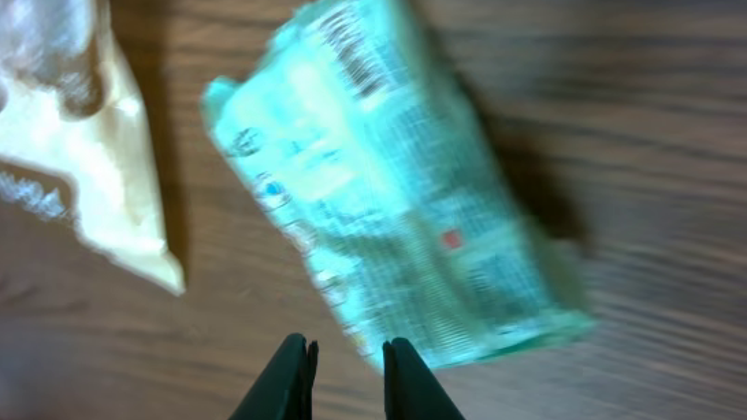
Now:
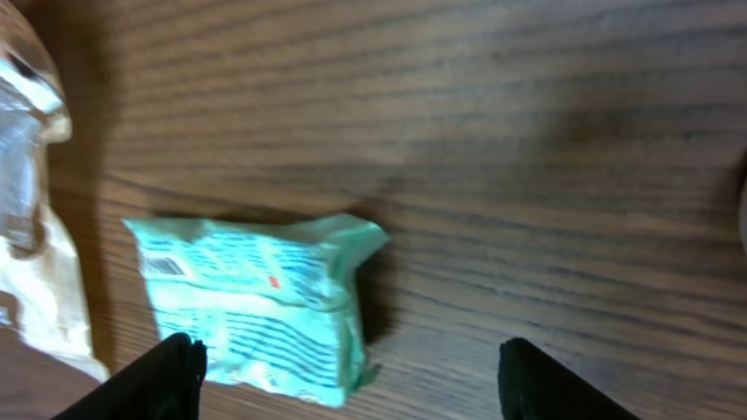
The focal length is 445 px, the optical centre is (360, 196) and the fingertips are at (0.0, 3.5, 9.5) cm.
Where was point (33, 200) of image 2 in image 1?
[88, 27]
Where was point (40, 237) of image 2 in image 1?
[100, 88]
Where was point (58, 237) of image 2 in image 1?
[121, 88]
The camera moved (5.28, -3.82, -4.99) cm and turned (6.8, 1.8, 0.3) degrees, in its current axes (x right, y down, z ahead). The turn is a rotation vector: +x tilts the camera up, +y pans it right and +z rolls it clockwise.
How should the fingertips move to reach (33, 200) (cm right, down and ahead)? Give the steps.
Same point in image 1: (88, 27)
Lens distortion: small
Without the rotation = (88, 27) rotated by (-6.8, -1.8, -0.3) degrees = (78, 84)
Disparity in y = 84 - 200 = -116 px
Pixels from centre = 84 - 196 = -112 px
Depth = (focal length × move down - pixels from centre × move ahead) / disparity = (445 × (-3.82) - (-112) × (-4.99)) / (-116) = (-1699.9 - 558.88) / (-116) = -2258.78 / (-116) = 19.5 cm
Right of the camera ≈ -14.5 cm
Down from the camera ≈ 0.2 cm
From the fingertips = (right, down, depth) - fingertips = (-14.5, 0.2, 19.5) - (0.0, 3.5, 9.5) = (-14.5, -3.3, 10.0) cm
Between the fingers? no
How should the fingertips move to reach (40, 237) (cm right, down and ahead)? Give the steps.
Same point in image 1: (100, 88)
Lens distortion: small
Without the rotation = (100, 88) rotated by (-6.8, -1.8, -0.3) degrees = (86, 142)
Disparity in y = 142 - 237 = -95 px
Pixels from centre = 142 - 196 = -54 px
Depth = (focal length × move down - pixels from centre × move ahead) / disparity = (445 × (-3.82) - (-54) × (-4.99)) / (-95) = (-1699.9 - 269.46) / (-95) = -1969.36 / (-95) = 20.7 cm
Right of the camera ≈ -15.1 cm
Down from the camera ≈ 1.9 cm
From the fingertips = (right, down, depth) - fingertips = (-15.1, 1.9, 20.7) - (0.0, 3.5, 9.5) = (-15.1, -1.6, 11.2) cm
Between the fingers? no
